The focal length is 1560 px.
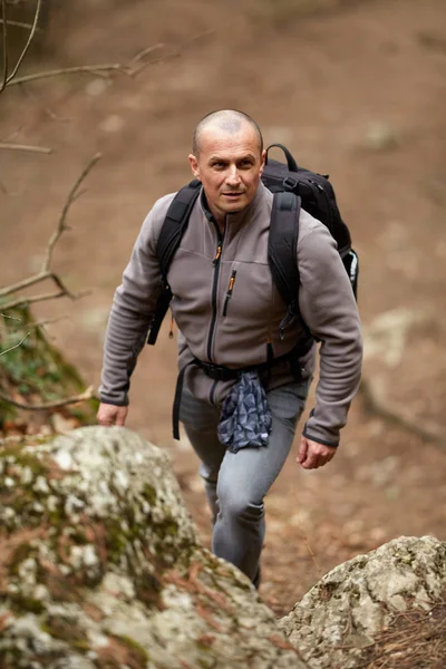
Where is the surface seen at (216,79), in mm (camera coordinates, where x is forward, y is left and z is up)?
(30766, 121, 5032)

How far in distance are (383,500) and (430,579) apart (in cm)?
744

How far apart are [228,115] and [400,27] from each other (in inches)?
1100

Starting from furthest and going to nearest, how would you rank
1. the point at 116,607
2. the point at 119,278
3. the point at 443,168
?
the point at 443,168
the point at 119,278
the point at 116,607

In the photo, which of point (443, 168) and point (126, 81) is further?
point (126, 81)

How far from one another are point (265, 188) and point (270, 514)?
627cm

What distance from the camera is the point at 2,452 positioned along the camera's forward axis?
5078 millimetres

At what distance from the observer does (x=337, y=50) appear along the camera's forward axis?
32.2 m

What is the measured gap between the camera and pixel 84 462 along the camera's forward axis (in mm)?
5246

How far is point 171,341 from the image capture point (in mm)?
18141

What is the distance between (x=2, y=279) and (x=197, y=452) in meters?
11.9

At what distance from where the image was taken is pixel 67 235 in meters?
22.1

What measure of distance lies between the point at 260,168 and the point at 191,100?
23.2 m

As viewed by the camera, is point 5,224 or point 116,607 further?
point 5,224

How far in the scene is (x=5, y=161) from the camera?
2623 cm

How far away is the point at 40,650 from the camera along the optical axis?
4098 mm

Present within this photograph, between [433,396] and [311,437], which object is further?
[433,396]

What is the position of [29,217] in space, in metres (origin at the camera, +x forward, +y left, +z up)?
(23.06, 2.86, 1.73)

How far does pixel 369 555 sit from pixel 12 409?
4840 millimetres

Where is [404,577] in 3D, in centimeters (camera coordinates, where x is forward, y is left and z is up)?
(598, -70, -93)

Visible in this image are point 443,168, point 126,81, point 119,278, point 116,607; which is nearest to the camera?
point 116,607

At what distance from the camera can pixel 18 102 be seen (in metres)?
29.1

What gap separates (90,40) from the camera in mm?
33281
